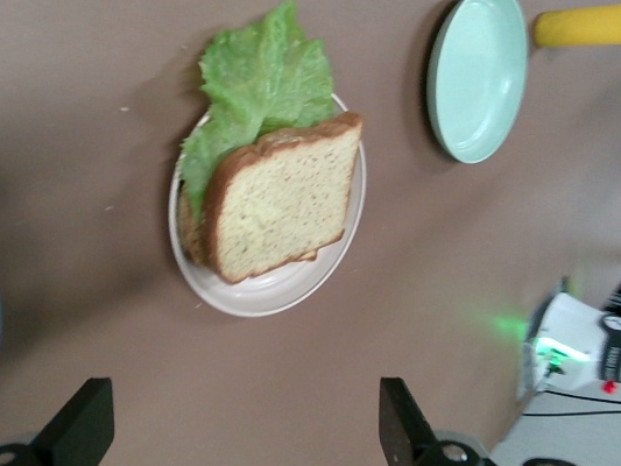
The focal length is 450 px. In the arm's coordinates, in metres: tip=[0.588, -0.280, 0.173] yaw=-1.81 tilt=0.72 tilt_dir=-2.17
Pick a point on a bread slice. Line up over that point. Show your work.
Bread slice: pixel (279, 192)
Where the gripper would land: (85, 243)
Gap right in the image: about 0.124 m
Gap up in the image: about 0.023 m
Image right, in the arm's axes = (cos(yaw), sin(yaw)) = (cos(-1.81), sin(-1.81)) = (-0.237, -0.972)
Image up, in the arm's axes = (-sin(yaw), cos(yaw)) = (0.972, -0.237)
Move = gap right * image right + gap up * image up = 0.124 * (-0.237, -0.972) + 0.023 * (0.972, -0.237) = (-0.007, -0.126) m
Target = tip + move = (0.588, -0.280) + (-0.007, -0.126) = (0.581, -0.406) m
Length of the move = sqrt((-0.007)^2 + (-0.126)^2) = 0.126 m
Lined up already (within 0.02 m)? 0.126 >= 0.02, so no
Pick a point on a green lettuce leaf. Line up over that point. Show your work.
Green lettuce leaf: pixel (266, 76)
Where the gripper would land: (85, 243)
Gap right in the image: about 0.129 m
Gap up in the image: about 0.104 m
Image right, in the arm's axes = (cos(yaw), sin(yaw)) = (cos(-1.81), sin(-1.81)) = (-0.237, -0.972)
Image up, in the arm's axes = (-sin(yaw), cos(yaw)) = (0.972, -0.237)
Move = gap right * image right + gap up * image up = 0.129 * (-0.237, -0.972) + 0.104 * (0.972, -0.237) = (0.071, -0.150) m
Target = tip + move = (0.588, -0.280) + (0.071, -0.150) = (0.659, -0.430) m
Length of the move = sqrt(0.071^2 + (-0.150)^2) = 0.166 m
Lined up already (within 0.02 m)? 0.166 >= 0.02, so no
